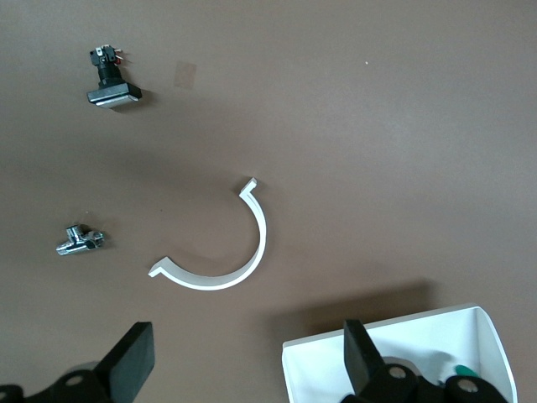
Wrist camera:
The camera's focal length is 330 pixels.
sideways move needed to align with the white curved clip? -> Should be 13.4 cm to the left.
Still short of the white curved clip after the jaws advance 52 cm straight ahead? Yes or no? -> no
